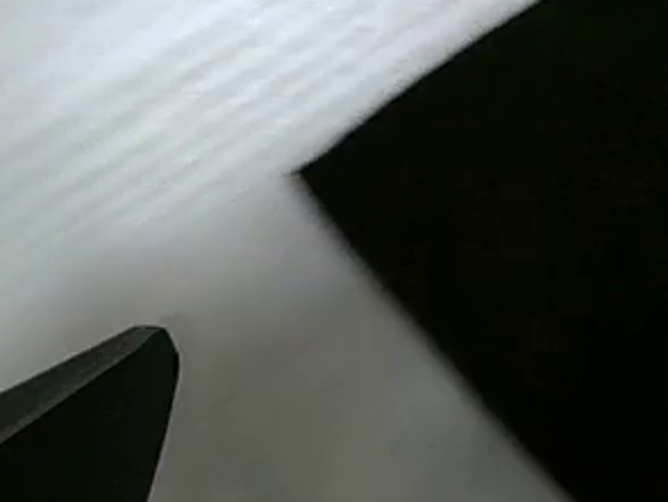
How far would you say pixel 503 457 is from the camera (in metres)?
0.169

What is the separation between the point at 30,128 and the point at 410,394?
0.266 feet

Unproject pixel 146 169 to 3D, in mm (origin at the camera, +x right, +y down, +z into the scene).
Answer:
(-32, -14, 160)

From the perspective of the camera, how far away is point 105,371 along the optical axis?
0.423 ft

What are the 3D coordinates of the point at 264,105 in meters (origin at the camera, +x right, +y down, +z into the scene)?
(-0.012, -0.025, 0.159)

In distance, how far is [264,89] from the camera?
0.521ft

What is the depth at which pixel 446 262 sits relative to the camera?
163 millimetres

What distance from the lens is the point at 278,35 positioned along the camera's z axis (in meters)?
0.158

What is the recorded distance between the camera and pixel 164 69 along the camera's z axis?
15.7 centimetres

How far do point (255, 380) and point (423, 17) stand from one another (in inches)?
2.84

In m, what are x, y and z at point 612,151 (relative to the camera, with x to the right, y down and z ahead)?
(0.051, -0.018, 0.160)

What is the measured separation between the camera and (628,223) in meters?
0.161

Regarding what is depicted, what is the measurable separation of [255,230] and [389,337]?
0.102 feet

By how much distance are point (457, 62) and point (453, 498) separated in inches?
3.22

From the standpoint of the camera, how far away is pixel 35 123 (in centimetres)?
15.8

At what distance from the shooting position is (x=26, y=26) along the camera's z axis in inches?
6.13
